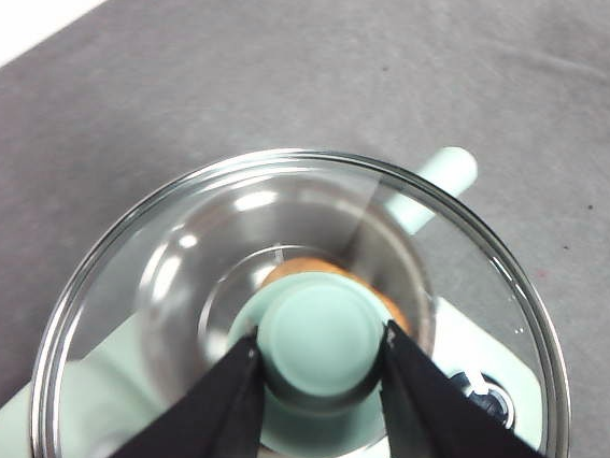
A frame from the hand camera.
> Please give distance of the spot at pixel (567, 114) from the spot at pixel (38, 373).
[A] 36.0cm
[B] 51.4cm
B
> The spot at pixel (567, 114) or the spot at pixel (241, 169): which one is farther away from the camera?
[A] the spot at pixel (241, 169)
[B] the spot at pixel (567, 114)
B
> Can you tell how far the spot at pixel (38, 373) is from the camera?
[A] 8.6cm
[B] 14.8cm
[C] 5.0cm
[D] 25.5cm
B
